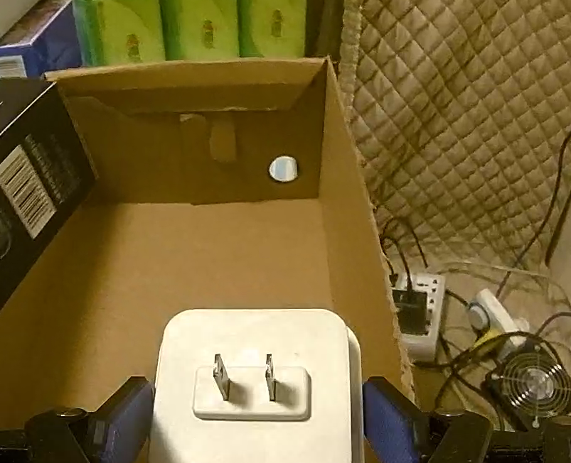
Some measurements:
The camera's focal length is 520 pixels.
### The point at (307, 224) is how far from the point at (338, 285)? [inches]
Close to 3.5 in.

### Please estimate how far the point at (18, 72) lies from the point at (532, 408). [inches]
Around 29.1 in, point to point.

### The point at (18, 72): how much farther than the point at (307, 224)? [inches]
About 3.1 in further away.

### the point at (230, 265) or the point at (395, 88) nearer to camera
The point at (230, 265) is in front.

